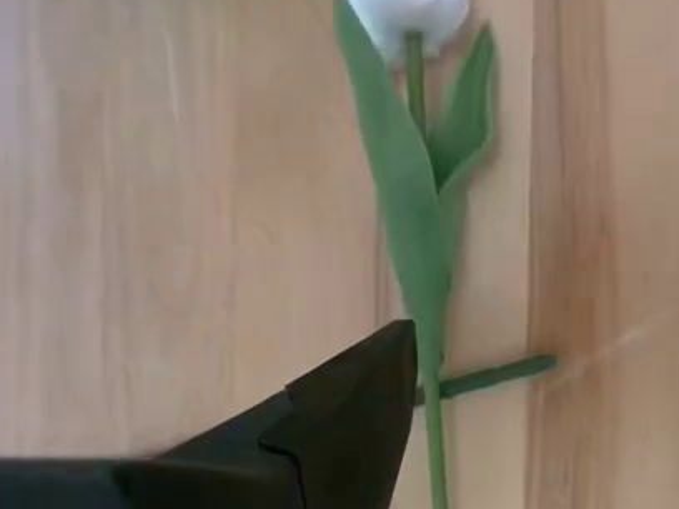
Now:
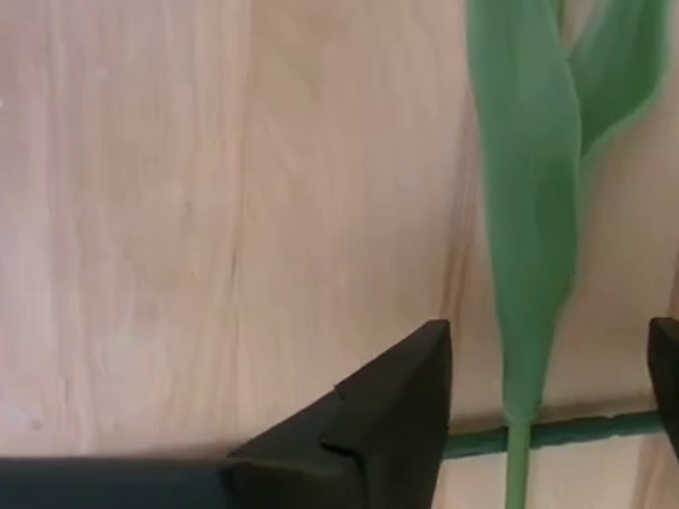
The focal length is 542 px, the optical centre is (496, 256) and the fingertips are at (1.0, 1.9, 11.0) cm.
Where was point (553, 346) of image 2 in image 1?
[449, 325]
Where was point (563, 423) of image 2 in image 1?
[464, 377]
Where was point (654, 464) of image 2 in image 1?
[537, 398]
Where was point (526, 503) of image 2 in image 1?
[444, 444]
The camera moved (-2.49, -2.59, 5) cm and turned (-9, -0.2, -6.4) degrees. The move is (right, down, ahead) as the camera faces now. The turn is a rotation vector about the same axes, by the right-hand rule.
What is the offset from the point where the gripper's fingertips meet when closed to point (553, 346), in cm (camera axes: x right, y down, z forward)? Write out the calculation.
Same point in image 1: (449, 325)
Lens distortion: small
Without the rotation = (449, 325) rotated by (9, 0.2, 6.4) degrees = (449, 234)
Disparity in y = 234 - 346 = -112 px
Pixels from centre = 234 - 256 = -22 px
Depth = (focal length * move down - pixels from centre * move ahead) / disparity = (542 * (-2.59) - (-22) * 5) / (-112) = (-1403.78 - (-110)) / (-112) = -1293.78 / (-112) = 11.6 cm
Right of the camera = (x - centre x) * depth / focal length = (553 - 496) * 11.6 / 542 = 1.2 cm
Down from the camera = (y - centre y) * depth / focal length = (346 - 256) * 11.6 / 542 = 1.9 cm
From the fingertips = (right, down, depth) - fingertips = (1.2, 1.9, 11.6) - (1.0, 1.9, 11.0) = (0.2, 0.0, 0.6) cm
Between the fingers? maybe
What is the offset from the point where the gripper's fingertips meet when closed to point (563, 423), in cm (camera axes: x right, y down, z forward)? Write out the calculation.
Same point in image 1: (464, 377)
Lens distortion: small
Without the rotation = (464, 377) rotated by (9, 0.2, 6.4) degrees = (458, 286)
Disparity in y = 286 - 423 = -137 px
Pixels from centre = 286 - 256 = 30 px
Depth = (focal length * move down - pixels from centre * move ahead) / disparity = (542 * (-2.59) - 30 * 5) / (-137) = (-1403.78 - 150) / (-137) = -1553.78 / (-137) = 11.3 cm
Right of the camera = (x - centre x) * depth / focal length = (563 - 496) * 11.3 / 542 = 1.4 cm
Down from the camera = (y - centre y) * depth / focal length = (423 - 256) * 11.3 / 542 = 3.5 cm
From the fingertips = (right, down, depth) - fingertips = (1.4, 3.5, 11.3) - (1.0, 1.9, 11.0) = (0.4, 1.6, 0.3) cm
Between the fingers? maybe
